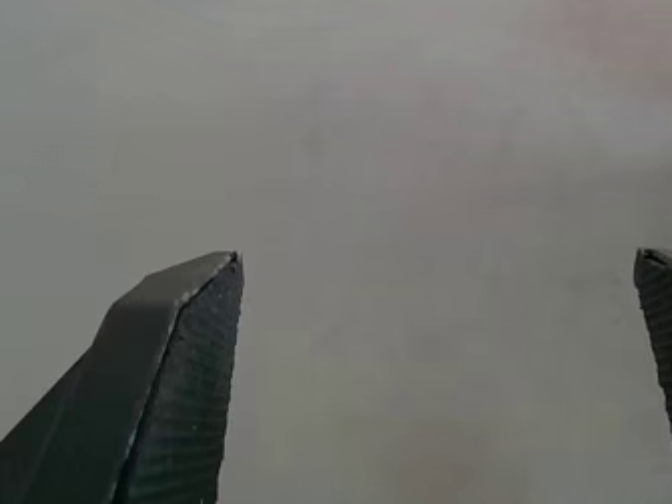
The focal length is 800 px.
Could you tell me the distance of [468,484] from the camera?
0.391ft

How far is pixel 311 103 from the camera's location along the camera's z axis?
22.2cm

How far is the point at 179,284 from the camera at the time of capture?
0.08 metres

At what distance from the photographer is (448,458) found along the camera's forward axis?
0.12 meters

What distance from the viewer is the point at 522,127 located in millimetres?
214

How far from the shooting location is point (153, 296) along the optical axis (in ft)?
0.26

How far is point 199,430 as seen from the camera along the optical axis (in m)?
0.08

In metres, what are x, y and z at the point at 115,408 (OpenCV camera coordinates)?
(-0.018, 0.013, 0.066)

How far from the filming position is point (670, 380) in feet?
0.31

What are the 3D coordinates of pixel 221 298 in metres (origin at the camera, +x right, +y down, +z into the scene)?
(-0.013, 0.005, 0.091)

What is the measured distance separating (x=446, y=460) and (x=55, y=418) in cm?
7.2

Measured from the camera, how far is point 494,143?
21.0cm

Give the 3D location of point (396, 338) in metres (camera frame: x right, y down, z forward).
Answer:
(0.012, 0.017, 0.154)
